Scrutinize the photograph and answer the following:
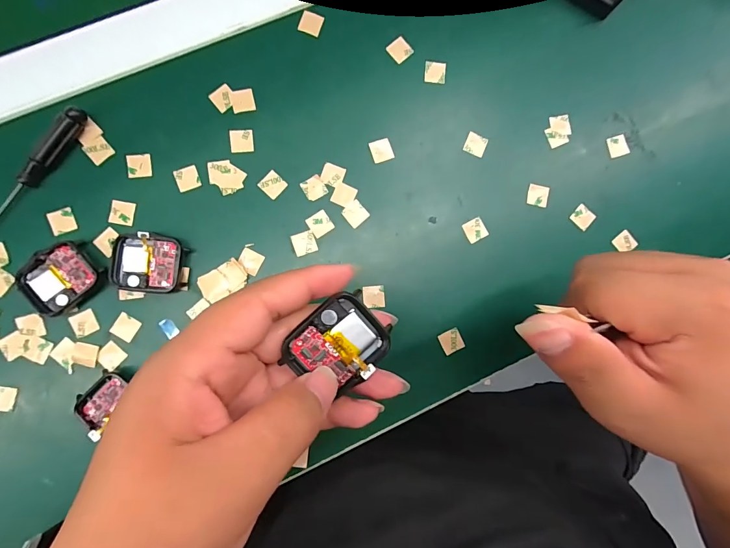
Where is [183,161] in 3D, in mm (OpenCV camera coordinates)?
(-126, -78, 254)

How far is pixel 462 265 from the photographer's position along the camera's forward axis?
0.267 m

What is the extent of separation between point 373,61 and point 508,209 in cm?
14.7

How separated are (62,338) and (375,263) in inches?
8.39

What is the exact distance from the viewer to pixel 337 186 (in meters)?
0.261

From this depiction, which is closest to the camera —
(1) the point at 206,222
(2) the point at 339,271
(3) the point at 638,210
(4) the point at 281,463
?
(4) the point at 281,463

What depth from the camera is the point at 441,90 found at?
0.893 ft

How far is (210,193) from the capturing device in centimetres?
25.3

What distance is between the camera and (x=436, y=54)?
0.271m

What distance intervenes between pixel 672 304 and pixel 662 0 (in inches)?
11.56

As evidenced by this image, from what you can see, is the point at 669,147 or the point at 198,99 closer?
the point at 198,99

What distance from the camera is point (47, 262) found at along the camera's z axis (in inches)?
9.31

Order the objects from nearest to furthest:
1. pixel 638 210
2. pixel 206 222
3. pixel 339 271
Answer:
pixel 339 271 → pixel 206 222 → pixel 638 210

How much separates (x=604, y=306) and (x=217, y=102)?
264 mm

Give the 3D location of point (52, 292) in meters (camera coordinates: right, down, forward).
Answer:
(-0.202, 0.012, 0.237)

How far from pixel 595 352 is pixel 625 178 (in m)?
0.212

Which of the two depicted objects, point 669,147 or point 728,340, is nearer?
point 728,340

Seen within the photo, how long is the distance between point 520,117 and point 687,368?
206 millimetres

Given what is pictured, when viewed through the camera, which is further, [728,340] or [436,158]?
[436,158]

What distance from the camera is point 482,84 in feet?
0.900

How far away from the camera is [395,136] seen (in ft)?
0.874

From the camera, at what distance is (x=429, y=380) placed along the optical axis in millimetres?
261

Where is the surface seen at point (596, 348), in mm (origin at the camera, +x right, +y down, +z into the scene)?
(85, 27, 135)
